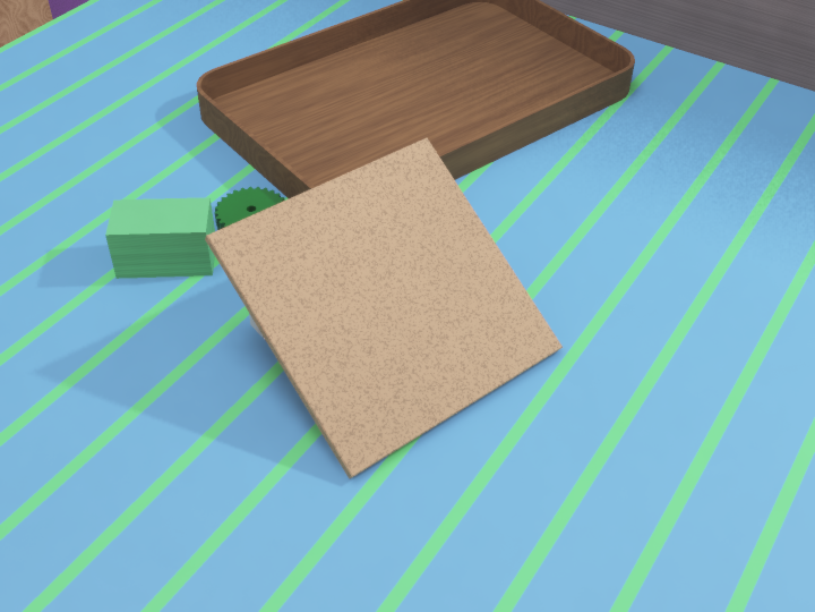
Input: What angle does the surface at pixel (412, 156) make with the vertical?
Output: ~60°
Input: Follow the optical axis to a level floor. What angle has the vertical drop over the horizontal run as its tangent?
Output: ~44°
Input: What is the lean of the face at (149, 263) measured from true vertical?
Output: ~0°
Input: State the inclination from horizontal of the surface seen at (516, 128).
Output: ~89°
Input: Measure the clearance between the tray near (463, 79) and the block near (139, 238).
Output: ~51 mm
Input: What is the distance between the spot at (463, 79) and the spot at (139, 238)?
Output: ~257 mm
